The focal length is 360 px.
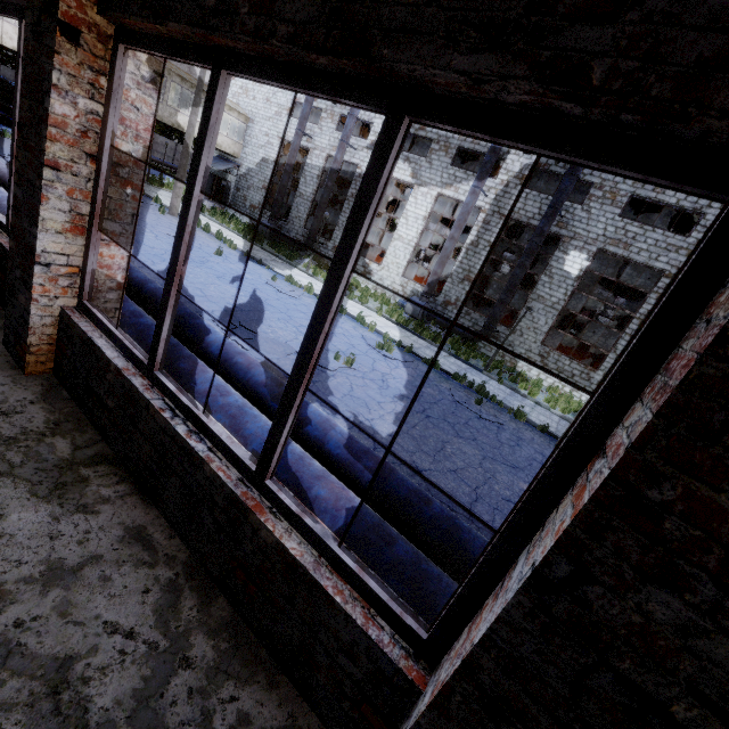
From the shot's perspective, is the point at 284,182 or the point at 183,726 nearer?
the point at 183,726

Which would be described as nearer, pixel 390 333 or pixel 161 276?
pixel 161 276

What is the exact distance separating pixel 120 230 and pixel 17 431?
6.05ft

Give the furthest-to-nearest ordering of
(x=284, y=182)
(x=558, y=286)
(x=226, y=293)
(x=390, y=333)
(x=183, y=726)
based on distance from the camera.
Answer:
(x=284, y=182)
(x=558, y=286)
(x=390, y=333)
(x=226, y=293)
(x=183, y=726)

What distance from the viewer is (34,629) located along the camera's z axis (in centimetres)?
180

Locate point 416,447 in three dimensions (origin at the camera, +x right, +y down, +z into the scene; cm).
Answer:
(108, 172, 758)

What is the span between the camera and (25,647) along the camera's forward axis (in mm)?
1726

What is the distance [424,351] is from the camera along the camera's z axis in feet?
50.2

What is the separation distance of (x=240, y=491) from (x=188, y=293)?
967cm

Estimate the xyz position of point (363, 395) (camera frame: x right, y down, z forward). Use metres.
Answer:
(-0.01, 0.76, 8.84)

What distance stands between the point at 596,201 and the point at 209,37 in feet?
65.7

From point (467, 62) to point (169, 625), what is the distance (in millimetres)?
2987

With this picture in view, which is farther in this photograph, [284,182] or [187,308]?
[284,182]

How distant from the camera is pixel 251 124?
28.5m

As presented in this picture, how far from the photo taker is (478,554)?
350 cm

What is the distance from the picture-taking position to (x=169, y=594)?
2.17 meters

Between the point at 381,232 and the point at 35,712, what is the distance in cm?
4499

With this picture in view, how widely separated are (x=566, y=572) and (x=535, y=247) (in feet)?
63.2

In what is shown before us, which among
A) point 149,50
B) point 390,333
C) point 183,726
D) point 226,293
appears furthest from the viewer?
point 390,333

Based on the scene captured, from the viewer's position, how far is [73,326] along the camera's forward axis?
3127 millimetres

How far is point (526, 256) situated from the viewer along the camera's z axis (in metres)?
17.7

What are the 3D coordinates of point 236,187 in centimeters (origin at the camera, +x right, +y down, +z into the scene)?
(-1052, -1454, 2992)

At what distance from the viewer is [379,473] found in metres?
4.03
